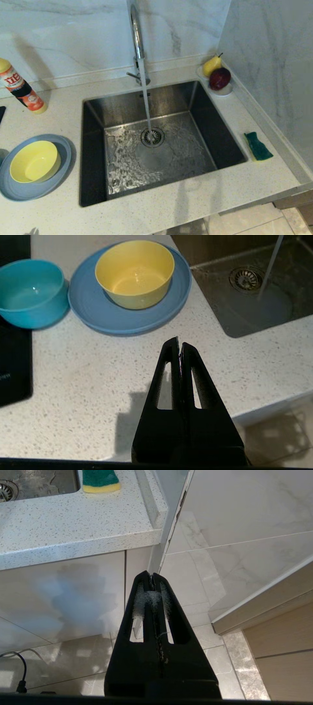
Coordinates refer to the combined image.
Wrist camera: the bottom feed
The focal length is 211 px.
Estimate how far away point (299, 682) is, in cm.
79.7
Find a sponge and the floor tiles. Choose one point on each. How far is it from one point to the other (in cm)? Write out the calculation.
Sponge: at (99, 479), depth ~ 32.4 cm
Floor tiles: at (201, 594), depth ~ 60.3 cm
Gap across the image ~ 31.1 cm
Depth gap = 60.3 - 32.4 = 27.9 cm
Total distance = sqrt(gap across the image**2 + depth gap**2) = sqrt(31.1**2 + 27.9**2) = 41.8 cm
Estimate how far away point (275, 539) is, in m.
0.384
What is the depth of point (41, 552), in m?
0.305
